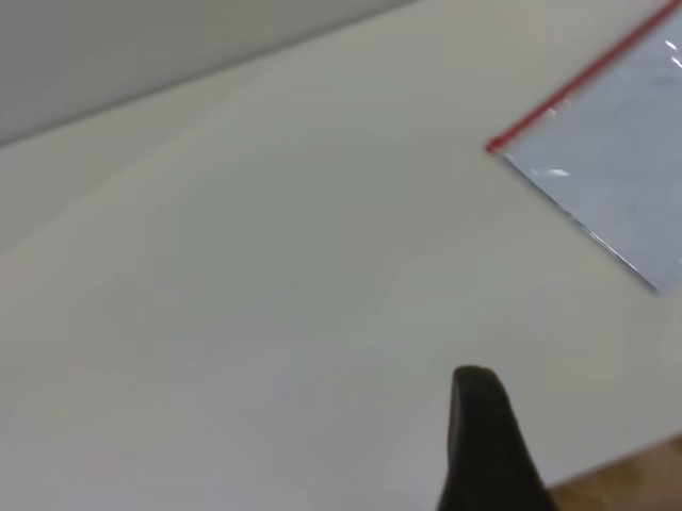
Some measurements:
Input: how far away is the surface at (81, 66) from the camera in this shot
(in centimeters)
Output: It's roughly 75.2 centimeters from the lens.
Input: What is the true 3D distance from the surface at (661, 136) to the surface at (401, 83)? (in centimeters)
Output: It's about 28.7 centimeters.
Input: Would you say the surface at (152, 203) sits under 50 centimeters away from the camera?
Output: Nope
